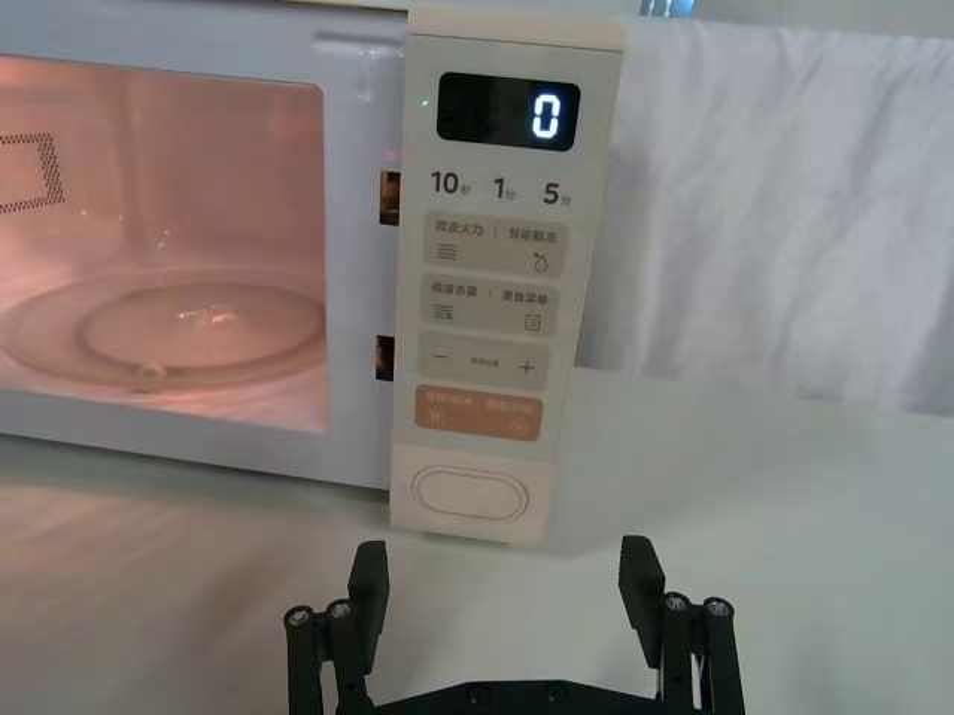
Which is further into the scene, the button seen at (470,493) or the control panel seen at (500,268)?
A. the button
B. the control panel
A

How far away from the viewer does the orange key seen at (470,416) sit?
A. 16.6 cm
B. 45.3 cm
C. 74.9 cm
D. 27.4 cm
D

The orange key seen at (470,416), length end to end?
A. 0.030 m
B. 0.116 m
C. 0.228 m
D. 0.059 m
D

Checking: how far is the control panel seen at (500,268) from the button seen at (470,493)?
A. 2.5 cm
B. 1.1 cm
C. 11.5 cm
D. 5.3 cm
C

